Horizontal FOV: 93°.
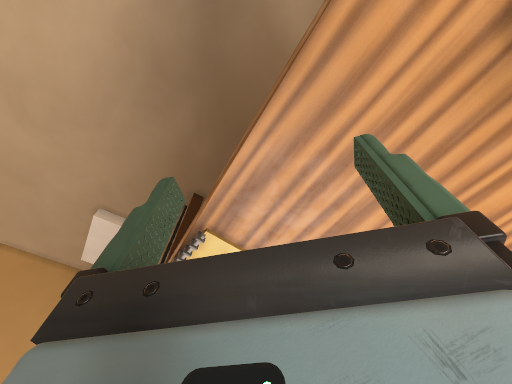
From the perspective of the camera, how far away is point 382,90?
0.358m

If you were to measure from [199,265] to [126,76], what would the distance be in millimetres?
1232

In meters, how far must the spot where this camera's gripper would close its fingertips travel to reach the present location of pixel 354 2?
0.293

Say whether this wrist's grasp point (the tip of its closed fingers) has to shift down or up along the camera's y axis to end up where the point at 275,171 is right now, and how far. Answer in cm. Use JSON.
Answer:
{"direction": "up", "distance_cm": 2.4}

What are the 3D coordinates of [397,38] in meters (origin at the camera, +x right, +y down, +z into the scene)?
(0.187, -0.203, 0.321)

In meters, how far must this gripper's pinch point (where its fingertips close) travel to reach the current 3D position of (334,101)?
0.274

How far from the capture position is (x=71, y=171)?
1317 millimetres

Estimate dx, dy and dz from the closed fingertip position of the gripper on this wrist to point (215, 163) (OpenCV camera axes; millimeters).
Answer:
(-216, -136, 1121)

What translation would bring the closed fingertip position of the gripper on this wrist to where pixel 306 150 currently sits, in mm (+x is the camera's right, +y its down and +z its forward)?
(82, -58, 261)

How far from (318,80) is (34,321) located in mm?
2022

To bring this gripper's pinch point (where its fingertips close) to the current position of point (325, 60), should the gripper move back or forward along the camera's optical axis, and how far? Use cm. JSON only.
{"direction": "forward", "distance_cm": 18.5}

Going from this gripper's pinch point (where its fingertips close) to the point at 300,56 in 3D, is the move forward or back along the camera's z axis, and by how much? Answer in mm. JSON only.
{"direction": "forward", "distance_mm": 183}

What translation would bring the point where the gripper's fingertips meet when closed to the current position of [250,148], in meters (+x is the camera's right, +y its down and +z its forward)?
(-0.013, -0.061, 0.261)

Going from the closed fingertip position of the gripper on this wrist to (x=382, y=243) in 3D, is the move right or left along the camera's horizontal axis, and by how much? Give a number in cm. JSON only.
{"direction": "right", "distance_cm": 2.7}

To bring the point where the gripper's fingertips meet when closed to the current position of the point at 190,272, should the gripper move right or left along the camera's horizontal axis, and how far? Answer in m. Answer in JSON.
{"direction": "left", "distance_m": 0.022}

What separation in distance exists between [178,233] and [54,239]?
3.663 feet

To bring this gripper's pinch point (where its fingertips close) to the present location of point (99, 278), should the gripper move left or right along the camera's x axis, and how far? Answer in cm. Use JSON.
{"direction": "left", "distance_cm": 5.1}

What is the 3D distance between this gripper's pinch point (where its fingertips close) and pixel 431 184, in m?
0.088

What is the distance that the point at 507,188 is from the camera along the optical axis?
448 mm

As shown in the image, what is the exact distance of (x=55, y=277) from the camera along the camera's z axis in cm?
166.6
